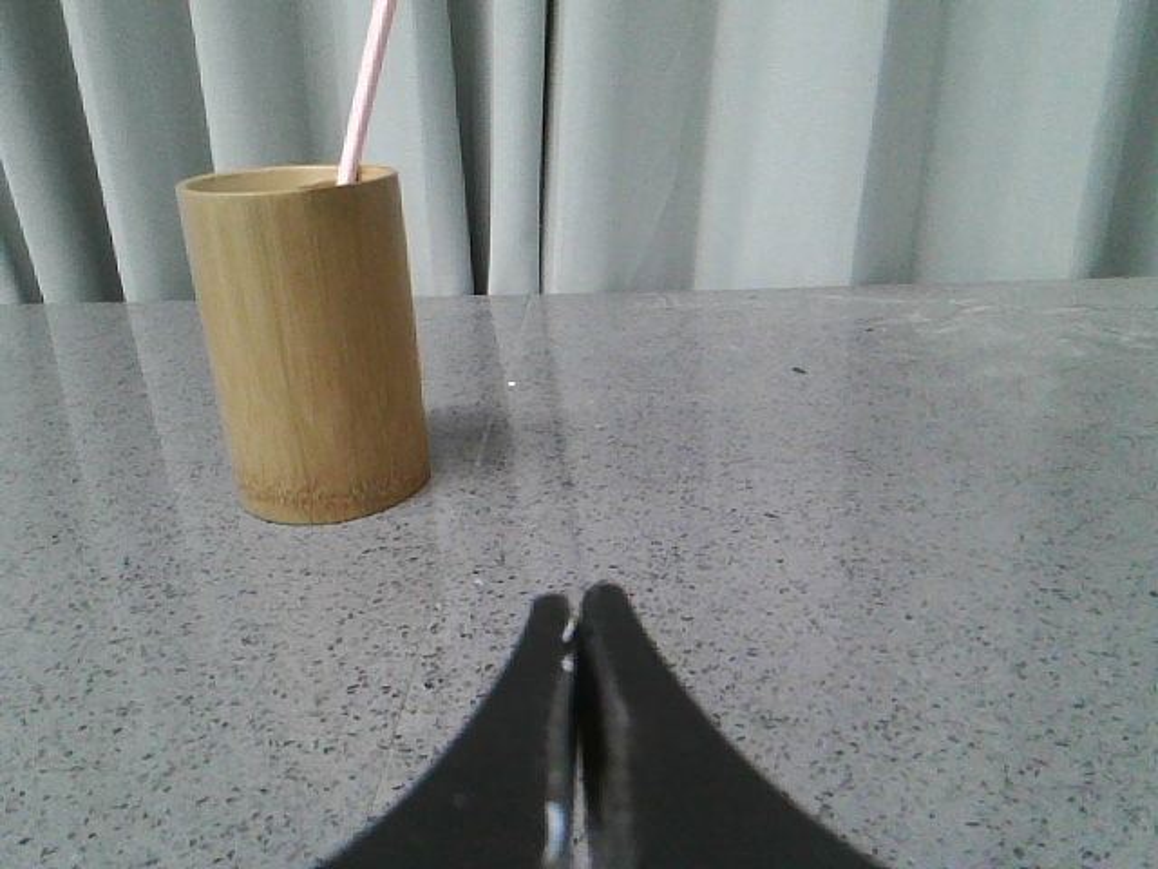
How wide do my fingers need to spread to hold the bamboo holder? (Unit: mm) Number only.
75
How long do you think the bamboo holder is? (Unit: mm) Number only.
148
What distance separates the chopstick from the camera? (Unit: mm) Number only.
368
